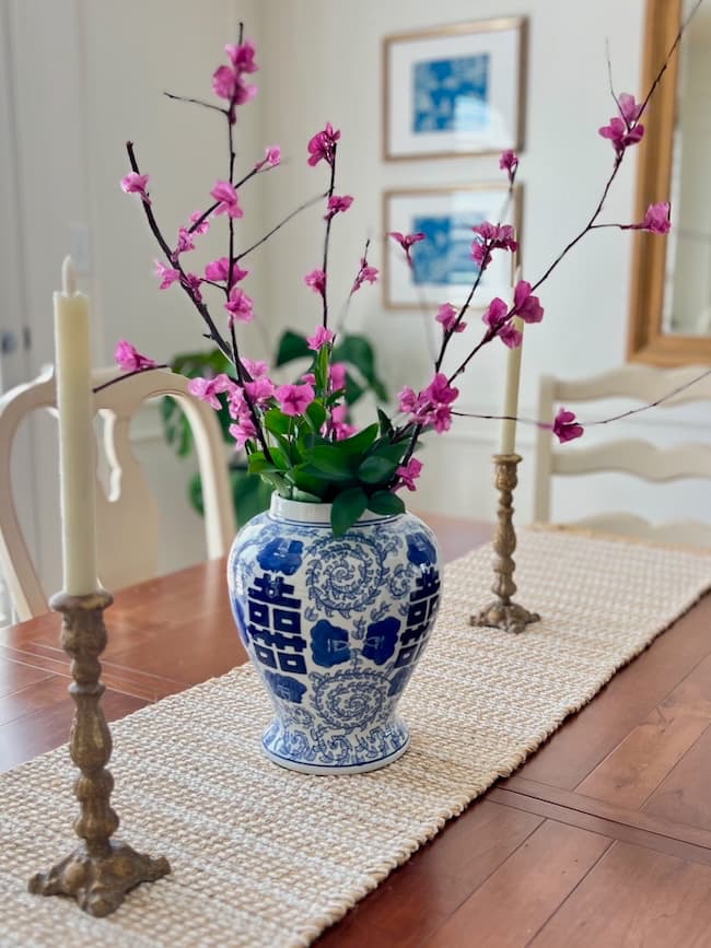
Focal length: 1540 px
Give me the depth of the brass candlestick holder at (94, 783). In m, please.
~1.177 m
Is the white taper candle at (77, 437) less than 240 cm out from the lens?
yes
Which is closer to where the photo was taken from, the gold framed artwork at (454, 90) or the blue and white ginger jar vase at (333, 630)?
the blue and white ginger jar vase
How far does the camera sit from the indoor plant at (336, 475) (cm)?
~131.5 cm
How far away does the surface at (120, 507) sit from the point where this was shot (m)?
~2.072 m
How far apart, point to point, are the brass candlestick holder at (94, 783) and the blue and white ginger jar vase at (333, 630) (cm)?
~24.6 cm
